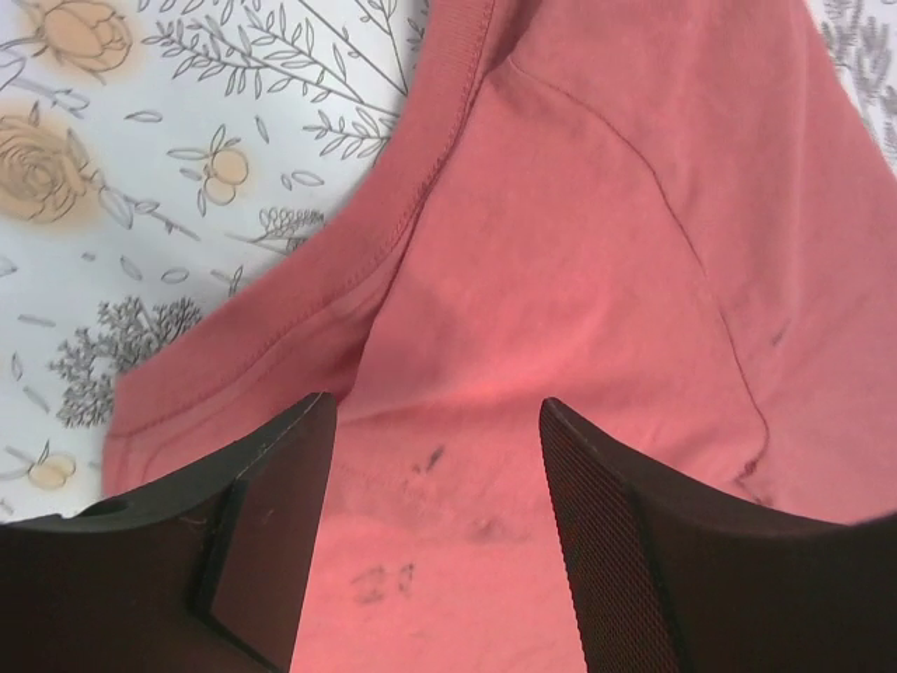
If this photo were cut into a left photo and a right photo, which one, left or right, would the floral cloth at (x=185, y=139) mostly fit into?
left

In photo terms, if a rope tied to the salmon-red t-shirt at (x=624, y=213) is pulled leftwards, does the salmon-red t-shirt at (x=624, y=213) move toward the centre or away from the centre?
toward the centre

